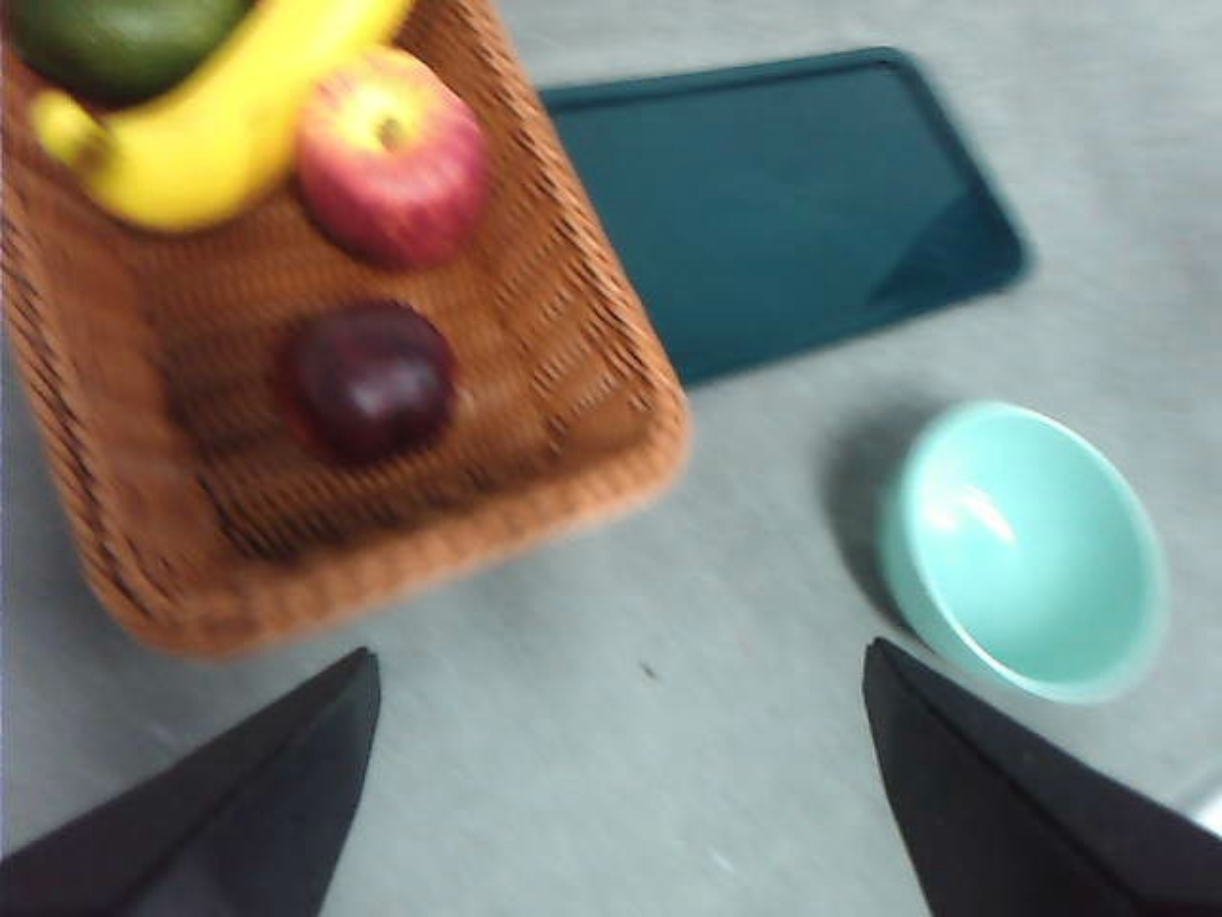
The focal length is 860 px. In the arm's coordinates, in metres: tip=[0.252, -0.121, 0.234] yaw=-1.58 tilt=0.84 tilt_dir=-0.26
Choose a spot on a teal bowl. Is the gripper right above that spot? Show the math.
Teal bowl: pixel (1028, 551)
Going straight down, the gripper lands at: (469, 797)
Gap right in the picture: about 0.256 m
Gap up in the picture: about 0.113 m
Picture right, in the arm's axes = (cos(yaw), sin(yaw)) = (cos(-1.58), sin(-1.58)) = (-0.009, -1.000)
Picture up, in the arm's axes = (-sin(yaw), cos(yaw)) = (1.000, -0.009)
Move = gap right * picture right + gap up * picture up = 0.256 * (-0.009, -1.000) + 0.113 * (1.000, -0.009) = (0.111, -0.257) m
Target = tip + move = (0.252, -0.121) + (0.111, -0.257) = (0.363, -0.378) m
Length of the move = sqrt(0.111^2 + (-0.257)^2) = 0.280 m
Lined up (within 0.02 m)? 0.280 >= 0.02, so no
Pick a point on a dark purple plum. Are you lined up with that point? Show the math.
Dark purple plum: pixel (371, 379)
Going straight down, the gripper lands at: (469, 797)
Gap right in the picture: about -0.048 m
Gap up in the picture: about 0.120 m
Picture right, in the arm's axes = (cos(yaw), sin(yaw)) = (cos(-1.58), sin(-1.58)) = (-0.009, -1.000)
Picture up, in the arm's axes = (-sin(yaw), cos(yaw)) = (1.000, -0.009)
Move = gap right * picture right + gap up * picture up = -0.048 * (-0.009, -1.000) + 0.120 * (1.000, -0.009) = (0.120, 0.047) m
Target = tip + move = (0.252, -0.121) + (0.120, 0.047) = (0.372, -0.074) m
Length of the move = sqrt(0.120^2 + 0.047^2) = 0.129 m
Lined up (within 0.02 m)? 0.129 >= 0.02, so no
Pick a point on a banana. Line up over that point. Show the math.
Banana: pixel (210, 117)
Going straight down, the gripper lands at: (469, 797)
Gap right in the picture: about -0.114 m
Gap up in the picture: about 0.219 m
Picture right, in the arm's axes = (cos(yaw), sin(yaw)) = (cos(-1.58), sin(-1.58)) = (-0.009, -1.000)
Picture up, in the arm's axes = (-sin(yaw), cos(yaw)) = (1.000, -0.009)
Move = gap right * picture right + gap up * picture up = -0.114 * (-0.009, -1.000) + 0.219 * (1.000, -0.009) = (0.220, 0.112) m
Target = tip + move = (0.252, -0.121) + (0.220, 0.112) = (0.472, -0.009) m
Length of the move = sqrt(0.220^2 + 0.112^2) = 0.247 m
Lined up to begin with (within 0.02 m)? 0.247 >= 0.02, so no
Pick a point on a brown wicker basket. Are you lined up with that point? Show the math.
Brown wicker basket: pixel (590, 362)
Going straight down, the gripper lands at: (469, 797)
Gap right in the picture: about 0.031 m
Gap up in the picture: about 0.154 m
Picture right, in the arm's axes = (cos(yaw), sin(yaw)) = (cos(-1.58), sin(-1.58)) = (-0.009, -1.000)
Picture up, in the arm's axes = (-sin(yaw), cos(yaw)) = (1.000, -0.009)
Move = gap right * picture right + gap up * picture up = 0.031 * (-0.009, -1.000) + 0.154 * (1.000, -0.009) = (0.154, -0.032) m
Target = tip + move = (0.252, -0.121) + (0.154, -0.032) = (0.406, -0.153) m
Length of the move = sqrt(0.154^2 + (-0.032)^2) = 0.157 m
Lined up (within 0.02 m)? 0.157 >= 0.02, so no
